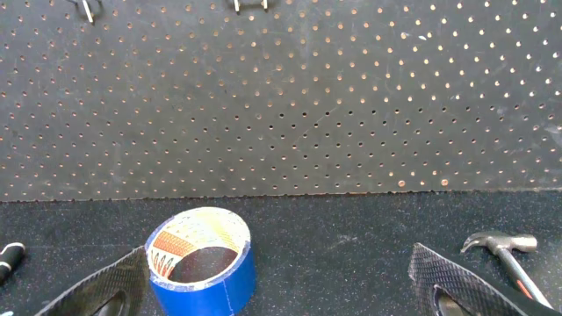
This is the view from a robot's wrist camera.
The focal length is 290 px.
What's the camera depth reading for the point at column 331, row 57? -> 30.1cm
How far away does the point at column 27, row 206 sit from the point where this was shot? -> 38.1cm
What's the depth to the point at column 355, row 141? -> 33.4cm
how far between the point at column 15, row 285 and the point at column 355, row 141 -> 37.5cm
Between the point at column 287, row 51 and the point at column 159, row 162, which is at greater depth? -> the point at column 159, row 162
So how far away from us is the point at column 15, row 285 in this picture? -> 27.6cm
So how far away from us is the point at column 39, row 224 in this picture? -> 34.9cm
